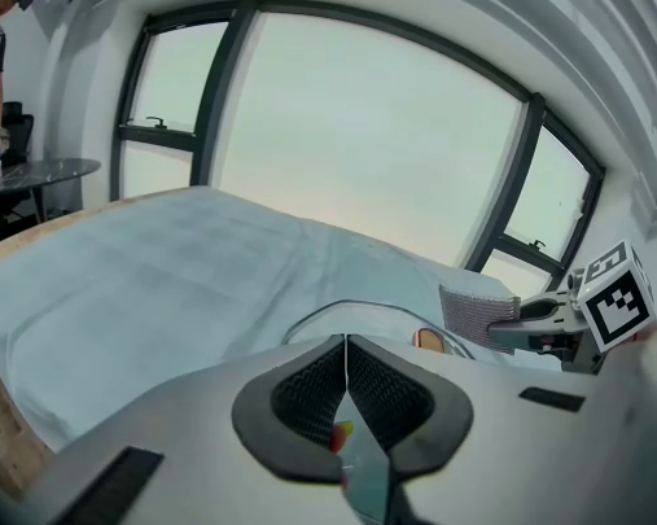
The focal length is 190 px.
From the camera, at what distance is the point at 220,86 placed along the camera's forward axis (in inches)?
28.48

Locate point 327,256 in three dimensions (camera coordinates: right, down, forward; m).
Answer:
(-0.004, -0.016, 0.490)

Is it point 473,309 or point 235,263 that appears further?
point 235,263

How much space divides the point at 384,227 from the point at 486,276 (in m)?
0.572

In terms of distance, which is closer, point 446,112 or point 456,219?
point 446,112

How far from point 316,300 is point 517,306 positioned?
0.291 m

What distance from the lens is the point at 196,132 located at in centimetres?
83.4

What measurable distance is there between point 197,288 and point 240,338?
0.112 m

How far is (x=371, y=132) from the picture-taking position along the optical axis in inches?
32.56

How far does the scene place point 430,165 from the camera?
854 mm

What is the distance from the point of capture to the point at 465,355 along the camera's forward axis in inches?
11.20

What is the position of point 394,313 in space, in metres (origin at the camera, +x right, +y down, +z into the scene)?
(0.122, 0.097, 0.354)

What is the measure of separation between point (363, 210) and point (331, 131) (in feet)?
1.472

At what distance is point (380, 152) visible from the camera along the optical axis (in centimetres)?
86.5

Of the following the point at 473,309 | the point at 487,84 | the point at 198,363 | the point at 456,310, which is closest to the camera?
the point at 198,363

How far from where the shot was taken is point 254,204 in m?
0.702

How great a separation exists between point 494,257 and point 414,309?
1054mm

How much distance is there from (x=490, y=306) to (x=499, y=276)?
125.4 cm

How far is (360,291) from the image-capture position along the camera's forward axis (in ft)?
1.288

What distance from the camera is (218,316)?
24.1 centimetres

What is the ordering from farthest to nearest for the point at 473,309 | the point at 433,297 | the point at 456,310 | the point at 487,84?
1. the point at 487,84
2. the point at 433,297
3. the point at 456,310
4. the point at 473,309

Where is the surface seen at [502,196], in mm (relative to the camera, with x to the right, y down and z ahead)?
(953, -339, 802)

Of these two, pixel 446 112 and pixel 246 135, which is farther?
pixel 246 135
